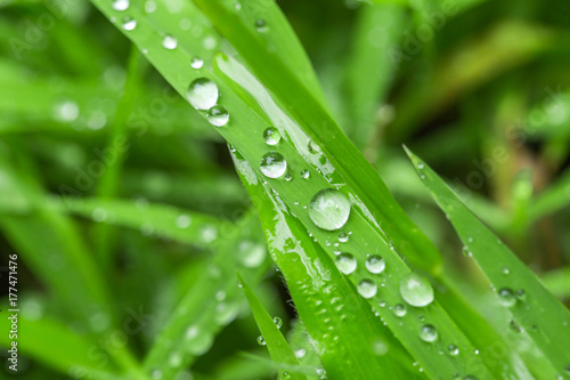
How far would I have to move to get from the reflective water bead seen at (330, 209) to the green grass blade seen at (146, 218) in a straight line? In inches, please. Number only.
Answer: 1.5
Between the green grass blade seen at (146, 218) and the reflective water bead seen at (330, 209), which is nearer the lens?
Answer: reflective water bead
